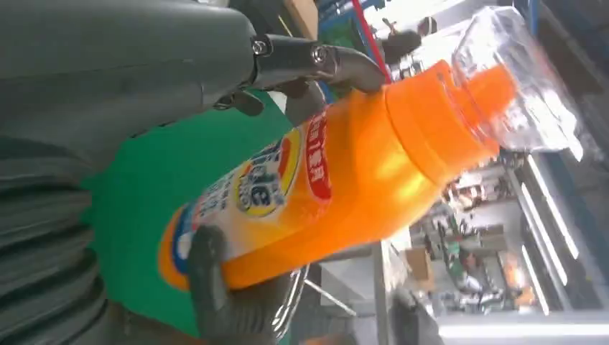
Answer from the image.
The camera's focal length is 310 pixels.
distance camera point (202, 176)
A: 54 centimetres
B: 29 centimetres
A: 54 centimetres

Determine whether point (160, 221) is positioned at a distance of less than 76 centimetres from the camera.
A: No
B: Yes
B: Yes

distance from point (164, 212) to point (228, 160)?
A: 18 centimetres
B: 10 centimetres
A: 18 centimetres

